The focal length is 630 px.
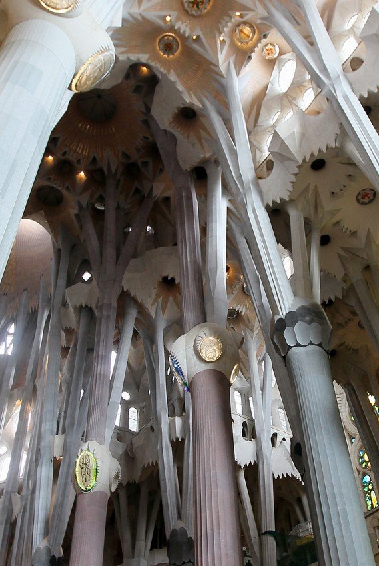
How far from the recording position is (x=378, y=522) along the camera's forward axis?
19505 millimetres

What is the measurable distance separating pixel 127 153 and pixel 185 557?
10978 millimetres

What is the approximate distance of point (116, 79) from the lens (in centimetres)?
1501

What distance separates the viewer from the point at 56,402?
58.8 ft

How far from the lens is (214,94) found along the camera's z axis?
14.3 metres

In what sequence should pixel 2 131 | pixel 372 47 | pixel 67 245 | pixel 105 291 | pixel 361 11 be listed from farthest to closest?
pixel 67 245
pixel 105 291
pixel 361 11
pixel 372 47
pixel 2 131

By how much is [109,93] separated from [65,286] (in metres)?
5.71

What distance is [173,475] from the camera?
1544 centimetres

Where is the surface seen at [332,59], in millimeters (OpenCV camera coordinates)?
(2489, -3846, 11099)

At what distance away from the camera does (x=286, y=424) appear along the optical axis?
78.4 feet

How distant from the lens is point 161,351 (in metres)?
18.1

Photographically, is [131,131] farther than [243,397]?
No

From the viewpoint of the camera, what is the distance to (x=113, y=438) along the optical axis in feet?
69.7

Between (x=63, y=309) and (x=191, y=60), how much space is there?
950 cm

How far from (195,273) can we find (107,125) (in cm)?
633

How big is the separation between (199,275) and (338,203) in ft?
11.0

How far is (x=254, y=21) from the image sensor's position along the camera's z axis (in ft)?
45.3

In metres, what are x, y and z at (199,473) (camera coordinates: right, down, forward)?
(0.17, 3.34, 10.91)

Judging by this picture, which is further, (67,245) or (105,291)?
(67,245)

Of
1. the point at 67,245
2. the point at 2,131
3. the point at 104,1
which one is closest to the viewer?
the point at 2,131

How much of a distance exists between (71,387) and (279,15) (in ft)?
35.6

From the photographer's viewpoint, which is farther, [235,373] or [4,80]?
[235,373]

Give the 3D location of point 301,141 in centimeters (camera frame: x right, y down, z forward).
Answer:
(216, -270, 1220)
